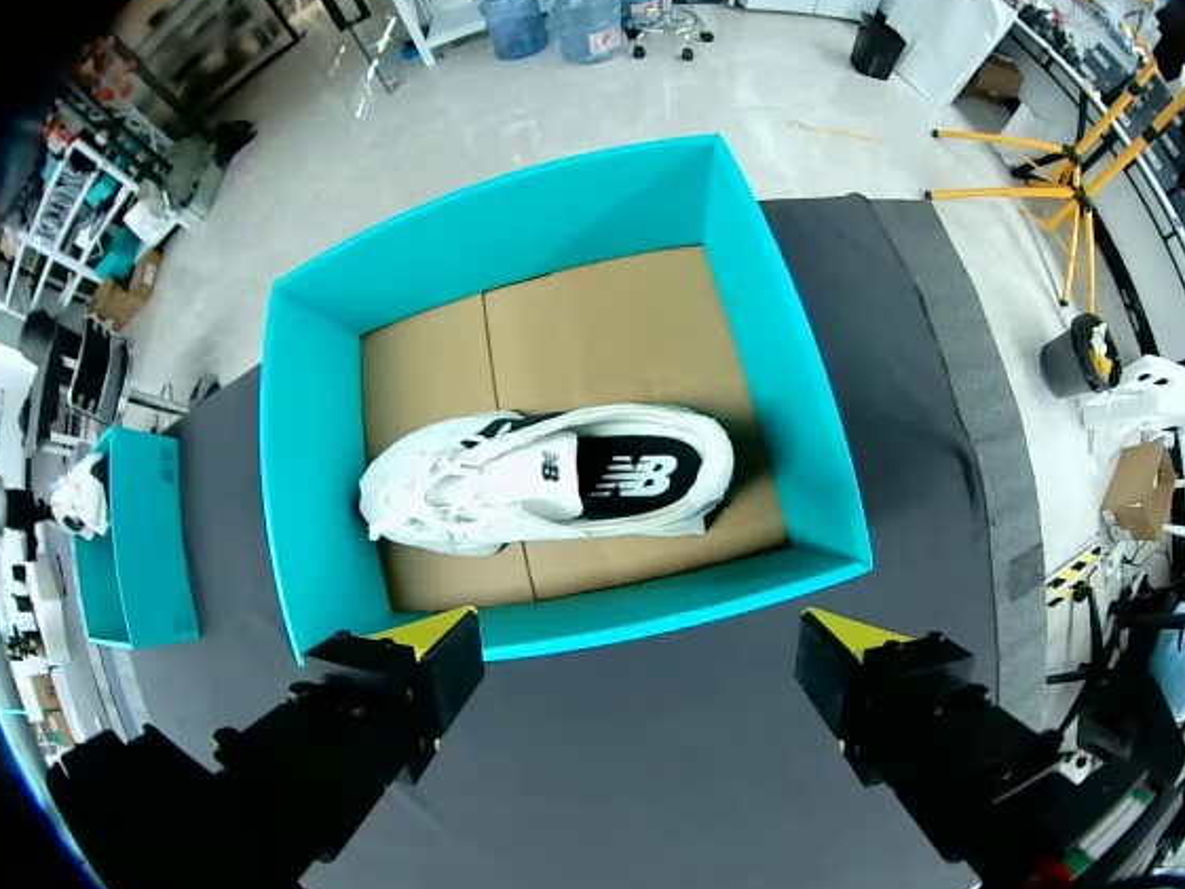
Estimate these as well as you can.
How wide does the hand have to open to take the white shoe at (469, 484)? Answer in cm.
7.6 centimeters

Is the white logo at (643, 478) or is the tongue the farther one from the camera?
The white logo

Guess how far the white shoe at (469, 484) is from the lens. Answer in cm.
27.1 centimeters

